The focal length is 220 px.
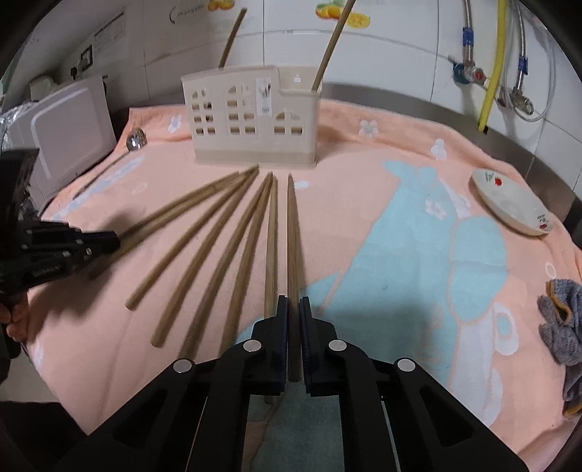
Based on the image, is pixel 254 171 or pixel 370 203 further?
pixel 254 171

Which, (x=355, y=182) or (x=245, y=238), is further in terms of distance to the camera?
(x=355, y=182)

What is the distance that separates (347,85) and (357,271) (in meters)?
0.346

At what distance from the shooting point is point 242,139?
0.275m

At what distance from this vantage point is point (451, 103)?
0.282 m

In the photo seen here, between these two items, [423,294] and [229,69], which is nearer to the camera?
[423,294]

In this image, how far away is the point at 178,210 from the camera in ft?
0.732

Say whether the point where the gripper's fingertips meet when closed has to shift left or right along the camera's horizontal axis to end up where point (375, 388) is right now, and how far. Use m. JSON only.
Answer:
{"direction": "right", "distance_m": 0.024}

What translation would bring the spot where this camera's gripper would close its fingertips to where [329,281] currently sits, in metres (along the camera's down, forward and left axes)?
(-0.011, 0.034, -0.028)

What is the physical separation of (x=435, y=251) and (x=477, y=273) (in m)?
0.053

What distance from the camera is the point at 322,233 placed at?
7.89 inches

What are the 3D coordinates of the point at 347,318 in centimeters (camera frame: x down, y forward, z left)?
(4.8, 14.0, -3.8)

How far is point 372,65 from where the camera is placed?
0.289 meters

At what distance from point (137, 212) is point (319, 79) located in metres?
0.273

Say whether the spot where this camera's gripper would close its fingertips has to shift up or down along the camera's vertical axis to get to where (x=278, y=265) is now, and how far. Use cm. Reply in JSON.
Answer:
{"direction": "up", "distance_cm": 2.2}

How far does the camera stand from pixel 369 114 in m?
0.335

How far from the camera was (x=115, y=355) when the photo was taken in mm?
110

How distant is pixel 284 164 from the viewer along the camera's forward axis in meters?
0.293

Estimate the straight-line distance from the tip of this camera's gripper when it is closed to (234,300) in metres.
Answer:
0.043

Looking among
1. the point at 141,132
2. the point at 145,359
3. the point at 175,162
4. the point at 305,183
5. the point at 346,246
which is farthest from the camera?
the point at 141,132

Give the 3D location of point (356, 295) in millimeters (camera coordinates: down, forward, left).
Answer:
(35, 153, -47)

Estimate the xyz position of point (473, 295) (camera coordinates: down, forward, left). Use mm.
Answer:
(43, 145, -161)

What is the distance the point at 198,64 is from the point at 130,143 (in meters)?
0.255

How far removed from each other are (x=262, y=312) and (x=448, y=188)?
0.328 metres

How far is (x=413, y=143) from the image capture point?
340mm

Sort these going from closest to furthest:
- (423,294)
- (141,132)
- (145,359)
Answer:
(145,359), (423,294), (141,132)

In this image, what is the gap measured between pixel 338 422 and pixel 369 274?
0.364ft
